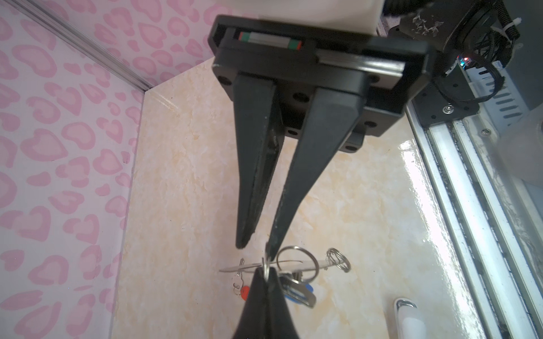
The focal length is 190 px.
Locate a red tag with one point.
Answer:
(244, 291)

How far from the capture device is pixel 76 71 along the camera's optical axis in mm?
529

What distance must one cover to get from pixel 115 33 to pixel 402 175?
78.9 cm

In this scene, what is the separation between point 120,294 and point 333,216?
1.815ft

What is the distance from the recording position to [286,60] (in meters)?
0.09

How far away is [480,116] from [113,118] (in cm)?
86.1

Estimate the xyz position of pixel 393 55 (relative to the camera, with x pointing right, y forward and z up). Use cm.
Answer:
(5.4, 7.9, 4.4)

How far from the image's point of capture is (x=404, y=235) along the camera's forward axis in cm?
28.5

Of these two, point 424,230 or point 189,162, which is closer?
point 424,230

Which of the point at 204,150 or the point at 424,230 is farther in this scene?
the point at 204,150

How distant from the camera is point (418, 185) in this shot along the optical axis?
29.3cm

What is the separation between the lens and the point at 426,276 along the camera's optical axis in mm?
264

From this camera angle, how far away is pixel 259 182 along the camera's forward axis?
0.319 feet

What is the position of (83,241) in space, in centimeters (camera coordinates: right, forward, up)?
(-45.2, 47.5, -17.0)

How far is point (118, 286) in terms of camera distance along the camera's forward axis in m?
0.49

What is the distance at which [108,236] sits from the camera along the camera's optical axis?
1.724 ft

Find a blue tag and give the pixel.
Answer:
(307,289)

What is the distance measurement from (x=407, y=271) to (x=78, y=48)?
2.968 feet
